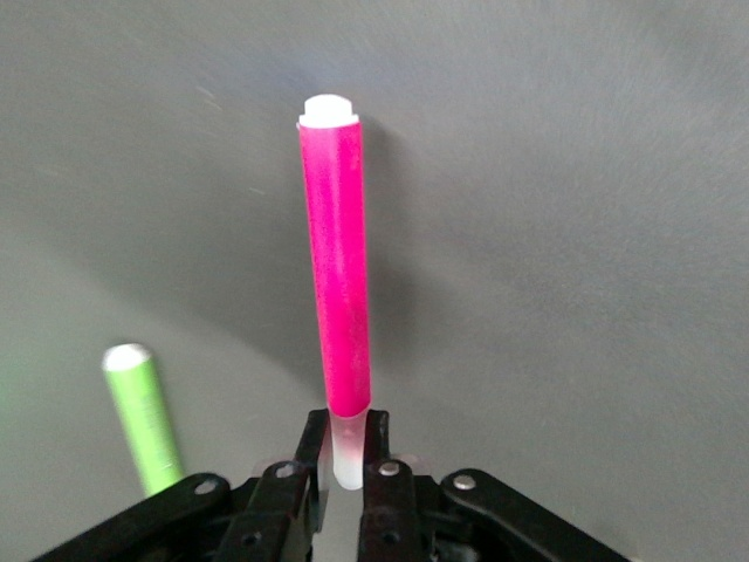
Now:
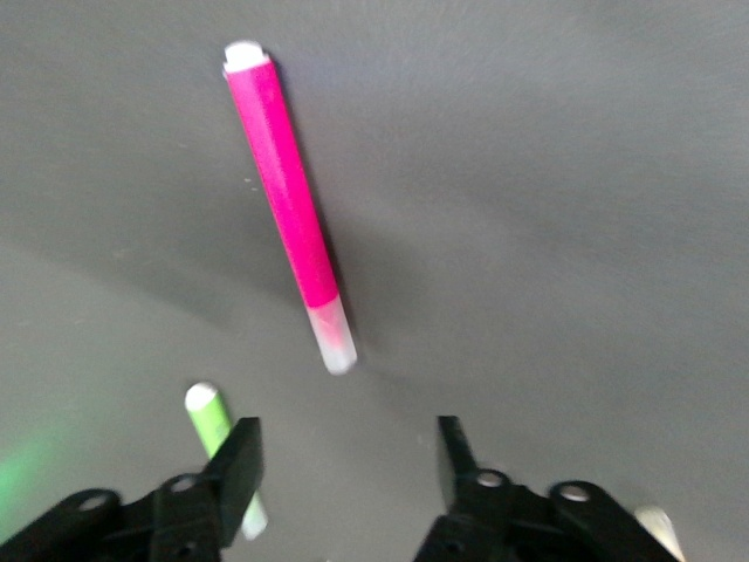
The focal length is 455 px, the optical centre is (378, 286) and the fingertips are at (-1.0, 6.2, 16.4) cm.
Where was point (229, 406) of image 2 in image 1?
[162, 375]
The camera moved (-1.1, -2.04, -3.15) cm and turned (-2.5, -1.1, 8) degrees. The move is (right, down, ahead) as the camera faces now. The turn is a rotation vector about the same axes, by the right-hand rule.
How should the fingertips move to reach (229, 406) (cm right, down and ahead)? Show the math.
Match in image 1: (162, 375)
Lens distortion: small
With the camera's turn undone = (162, 375) rotated by (2.5, 1.1, -8) degrees = (187, 382)
Disparity in x = 187 - 229 = -42 px
Pixels from centre = 187 - 378 = -191 px
Depth = (focal length * move right - pixels from centre * move ahead) / disparity = (455 * (-1.1) - (-191) * (-3.15)) / (-42) = (-500.5 - 601.65) / (-42) = -1102.15 / (-42) = 26.2 cm
Right of the camera = (x - centre x) * depth / focal length = (229 - 378) * 26.2 / 455 = -8.6 cm
Down from the camera = (y - centre y) * depth / focal length = (406 - 286) * 26.2 / 455 = 6.9 cm
Offset = (right, down, depth) - fingertips = (-8.6, 6.9, 26.2) - (-1.0, 6.2, 16.4) = (-7.6, 0.7, 9.8) cm
Would the fingertips close on that exact spot? no
